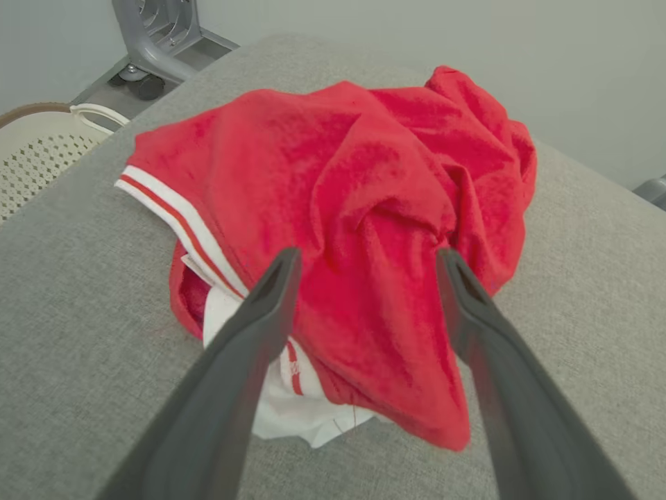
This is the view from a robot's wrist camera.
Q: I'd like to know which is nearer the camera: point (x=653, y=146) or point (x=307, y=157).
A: point (x=307, y=157)
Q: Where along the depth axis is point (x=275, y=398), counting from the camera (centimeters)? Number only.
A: 13.7
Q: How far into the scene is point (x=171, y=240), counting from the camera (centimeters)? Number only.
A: 18.6
